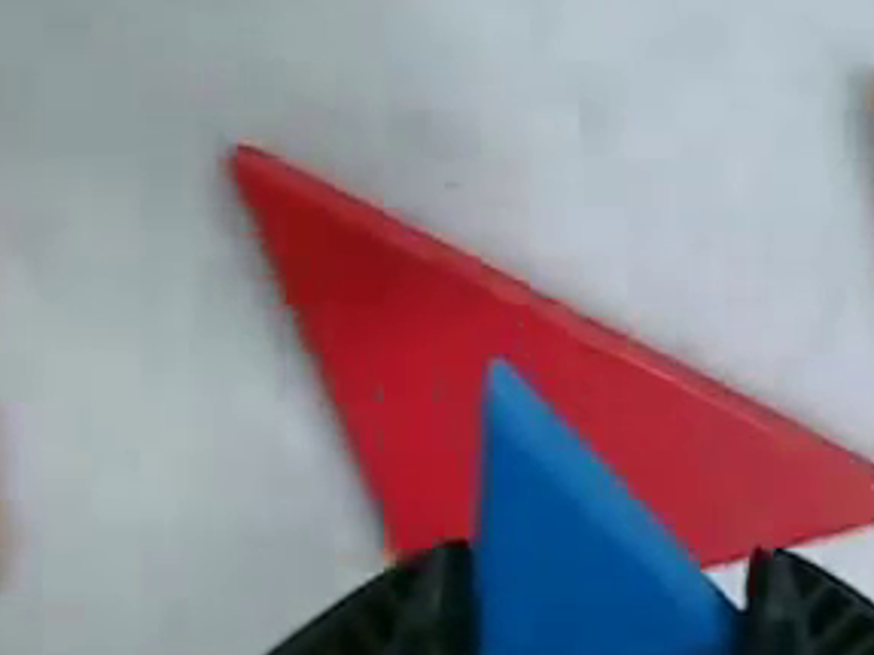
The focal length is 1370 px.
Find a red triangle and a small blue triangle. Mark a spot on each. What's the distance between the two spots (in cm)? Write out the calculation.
Red triangle: at (400, 357), depth: about 16.8 cm
Small blue triangle: at (552, 644), depth: about 12.5 cm
Difference across the image: about 3.4 cm
Depth difference = 16.8 - 12.5 = 4.3 cm
Distance = sqrt(difference across the image^2 + depth difference^2) = sqrt(3.4^2 + 4.3^2) = 5.5 cm
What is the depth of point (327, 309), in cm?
16.6
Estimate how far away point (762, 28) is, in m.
0.160
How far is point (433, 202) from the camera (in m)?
0.169
